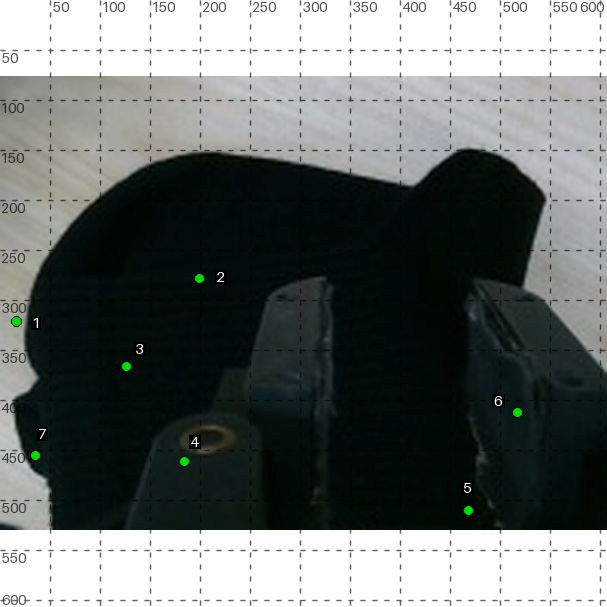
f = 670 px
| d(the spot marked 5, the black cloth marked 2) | 97 millimeters |
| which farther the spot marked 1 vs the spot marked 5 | The spot marked 1 |
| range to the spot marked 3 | 186 millimeters |
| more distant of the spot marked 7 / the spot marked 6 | The spot marked 7 |
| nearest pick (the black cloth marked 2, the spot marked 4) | The spot marked 4 |
